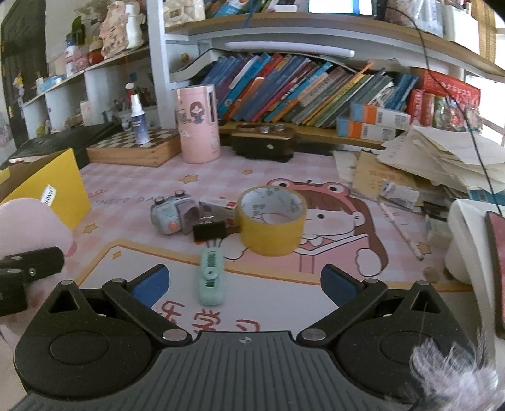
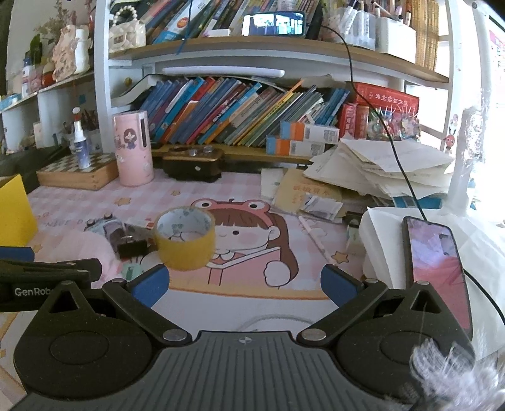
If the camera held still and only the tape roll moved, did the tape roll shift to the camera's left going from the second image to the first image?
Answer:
No.
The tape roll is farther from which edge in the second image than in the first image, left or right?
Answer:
Right.
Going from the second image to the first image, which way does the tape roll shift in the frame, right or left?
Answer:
Right.
